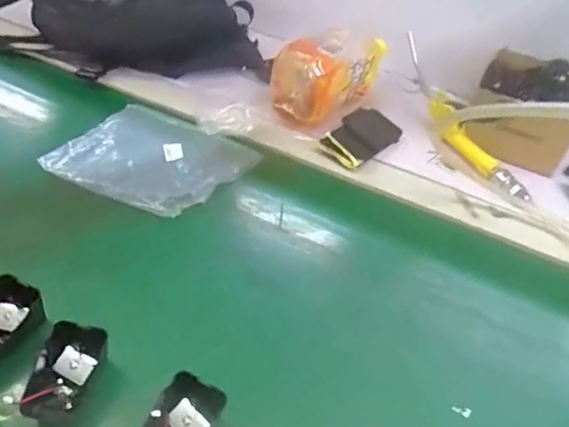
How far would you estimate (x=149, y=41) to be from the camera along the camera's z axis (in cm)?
77.5

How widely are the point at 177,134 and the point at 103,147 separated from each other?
0.089 meters

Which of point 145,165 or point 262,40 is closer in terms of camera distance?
point 145,165

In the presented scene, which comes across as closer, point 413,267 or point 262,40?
point 413,267

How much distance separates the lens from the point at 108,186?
1.777ft

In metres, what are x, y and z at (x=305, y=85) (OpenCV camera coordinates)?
(0.027, -0.160, 0.634)

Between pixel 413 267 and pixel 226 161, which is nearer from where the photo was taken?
pixel 413 267

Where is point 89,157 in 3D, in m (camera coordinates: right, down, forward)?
(-0.224, -0.064, 0.581)

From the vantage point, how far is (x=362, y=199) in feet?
1.743

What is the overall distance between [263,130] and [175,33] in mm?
267

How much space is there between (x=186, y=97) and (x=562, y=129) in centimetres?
47.7

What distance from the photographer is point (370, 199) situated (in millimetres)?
531

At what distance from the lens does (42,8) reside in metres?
0.802

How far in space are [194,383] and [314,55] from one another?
40.7cm

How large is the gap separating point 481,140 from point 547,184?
93mm

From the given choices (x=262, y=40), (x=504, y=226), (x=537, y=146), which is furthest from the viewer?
(x=262, y=40)

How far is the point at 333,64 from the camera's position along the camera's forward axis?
1.992ft

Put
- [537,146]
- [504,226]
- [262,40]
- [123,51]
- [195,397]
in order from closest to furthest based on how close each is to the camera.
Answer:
[195,397] < [504,226] < [537,146] < [123,51] < [262,40]

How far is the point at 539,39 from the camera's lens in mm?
1117

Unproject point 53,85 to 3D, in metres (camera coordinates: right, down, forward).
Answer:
(-0.353, -0.195, 0.773)

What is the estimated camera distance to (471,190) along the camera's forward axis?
1.944ft

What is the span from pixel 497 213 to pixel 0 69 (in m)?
0.732

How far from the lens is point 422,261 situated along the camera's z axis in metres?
0.509
